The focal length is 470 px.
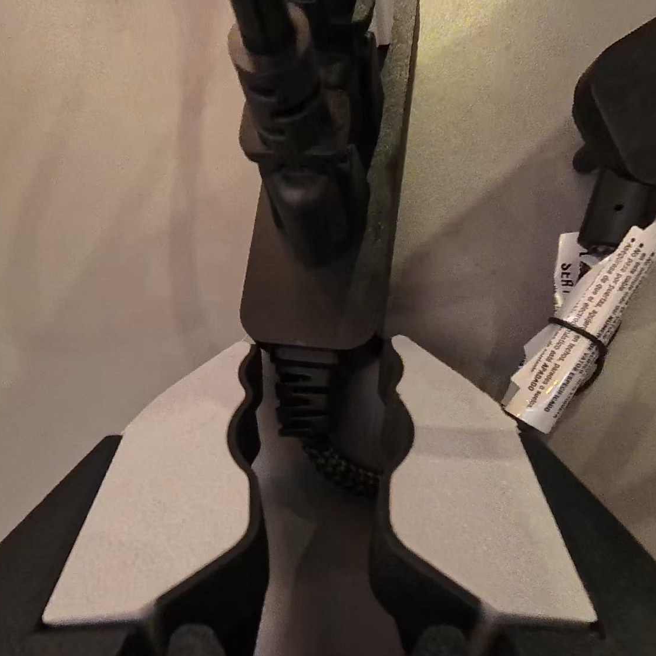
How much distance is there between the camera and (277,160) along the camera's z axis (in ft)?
0.31

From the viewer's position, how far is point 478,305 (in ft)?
0.48

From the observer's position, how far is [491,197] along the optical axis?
157 mm

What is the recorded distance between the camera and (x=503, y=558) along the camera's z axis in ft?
0.21

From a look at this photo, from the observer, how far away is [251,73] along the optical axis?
7.8 cm

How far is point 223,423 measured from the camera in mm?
92

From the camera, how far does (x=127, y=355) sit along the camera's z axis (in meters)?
0.16

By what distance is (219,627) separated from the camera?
6.7 cm

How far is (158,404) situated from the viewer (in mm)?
98
